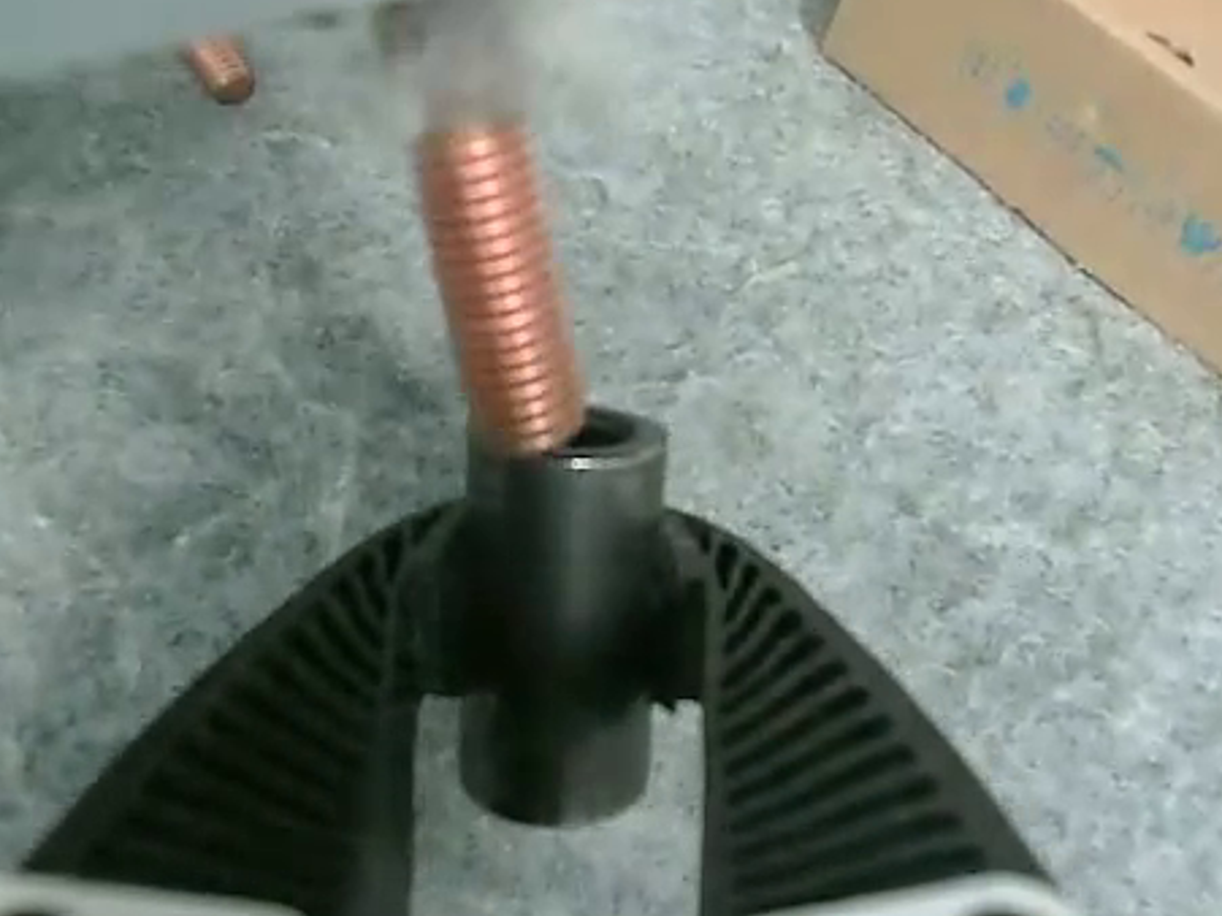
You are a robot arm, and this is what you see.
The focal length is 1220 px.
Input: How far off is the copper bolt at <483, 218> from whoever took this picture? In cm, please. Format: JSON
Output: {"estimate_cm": 11}
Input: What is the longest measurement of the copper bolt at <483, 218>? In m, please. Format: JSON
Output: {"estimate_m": 0.03}
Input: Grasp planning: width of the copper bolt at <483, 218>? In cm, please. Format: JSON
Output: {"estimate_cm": 1}
